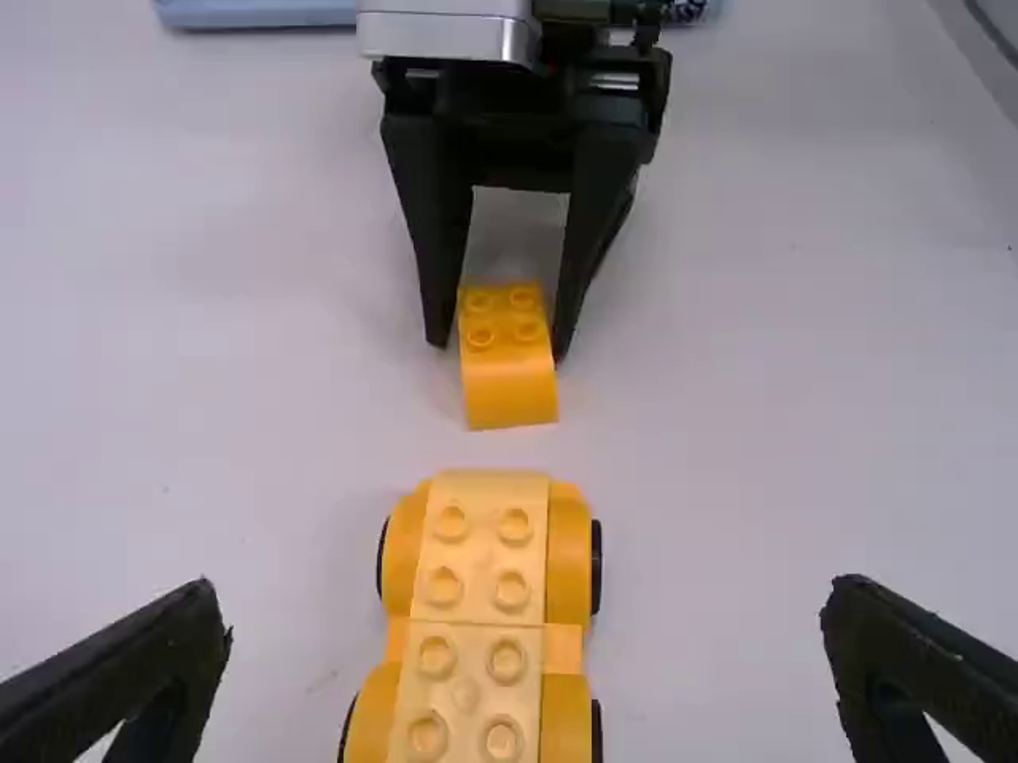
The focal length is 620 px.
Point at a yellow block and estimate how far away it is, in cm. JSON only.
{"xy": [506, 364], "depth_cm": 21.3}
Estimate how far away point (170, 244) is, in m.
0.286
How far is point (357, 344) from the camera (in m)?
0.247
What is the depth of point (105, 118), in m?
0.352
